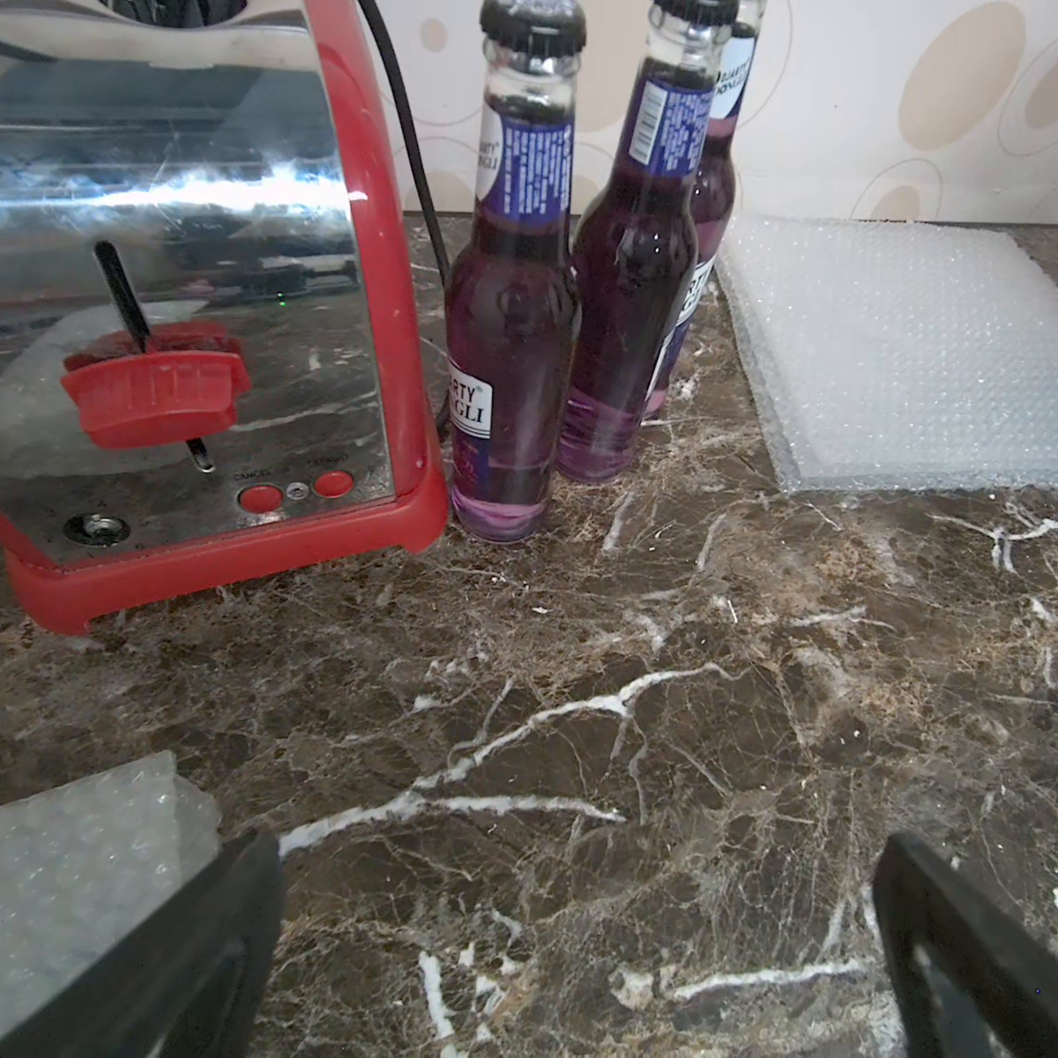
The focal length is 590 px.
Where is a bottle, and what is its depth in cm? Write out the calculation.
Pixel: (512, 299)
Edges: (451, 269), (573, 271)
Size in the image = sqrt((573 - 451)^2 + (271 - 269)^2) = 122 px
Real size ≈ 4.3 cm
Distance = focal length * real size / size in the image = 590 * 4.3 / 122 = 20.8 cm
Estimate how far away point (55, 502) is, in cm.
20.5
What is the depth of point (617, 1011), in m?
0.22
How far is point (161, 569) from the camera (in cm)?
24.1
